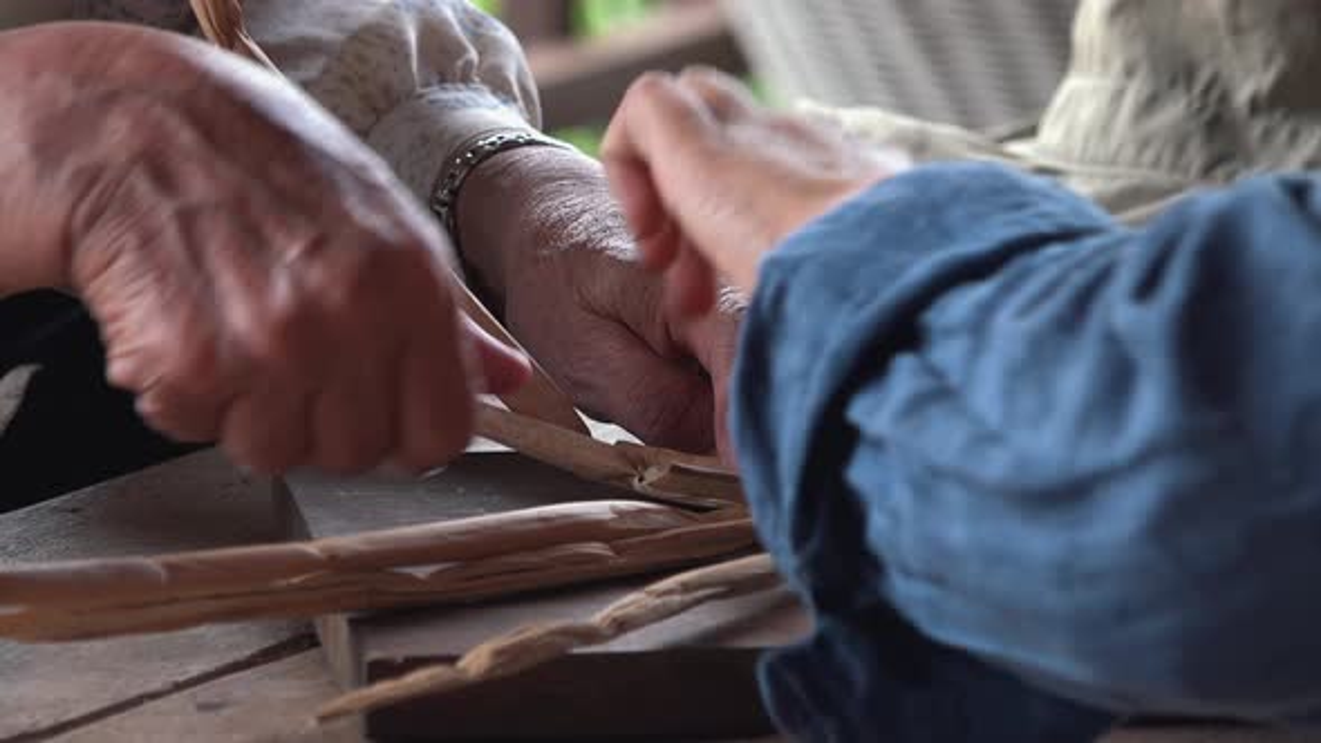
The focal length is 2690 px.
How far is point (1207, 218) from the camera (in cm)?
71.9
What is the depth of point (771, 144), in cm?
82.3
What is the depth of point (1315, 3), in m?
1.488
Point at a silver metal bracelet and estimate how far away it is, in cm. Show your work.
Location: (471, 164)
Edge pixels: (433, 209), (533, 133)
Span in pixels = √((533 − 433)² + (209 − 133)²) = 126 px
Real span ≈ 5.8 cm
Distance from the camera = focal length × real span / span in pixels = 2690 × 5.8 / 126 = 123.8 cm
